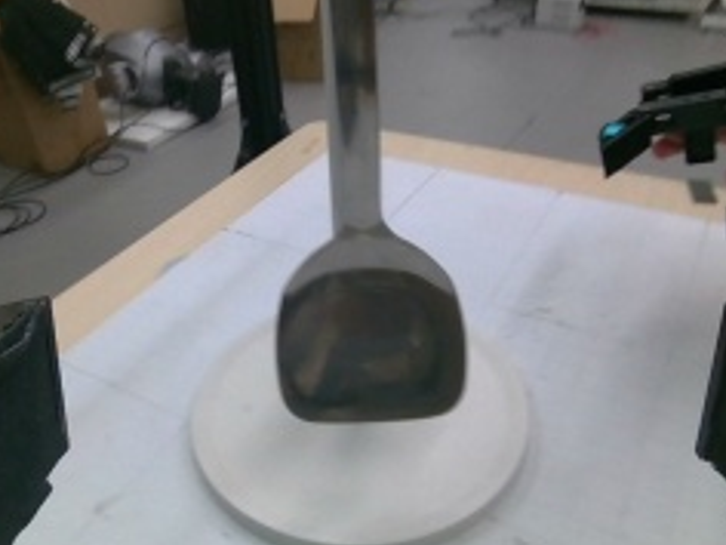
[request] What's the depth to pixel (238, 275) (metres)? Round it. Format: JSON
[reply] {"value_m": 0.56}
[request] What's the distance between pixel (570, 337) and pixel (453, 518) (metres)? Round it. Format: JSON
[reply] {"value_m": 0.19}
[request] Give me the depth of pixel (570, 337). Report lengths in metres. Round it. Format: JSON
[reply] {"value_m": 0.48}
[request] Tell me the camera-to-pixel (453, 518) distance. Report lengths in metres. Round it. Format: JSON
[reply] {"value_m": 0.35}
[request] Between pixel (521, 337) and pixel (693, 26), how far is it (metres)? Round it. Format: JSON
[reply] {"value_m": 2.91}
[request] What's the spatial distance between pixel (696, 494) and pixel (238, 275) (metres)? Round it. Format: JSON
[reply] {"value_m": 0.36}
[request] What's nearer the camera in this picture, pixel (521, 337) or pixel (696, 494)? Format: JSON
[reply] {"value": "pixel (696, 494)"}
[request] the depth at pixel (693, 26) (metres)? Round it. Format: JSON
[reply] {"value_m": 2.88}
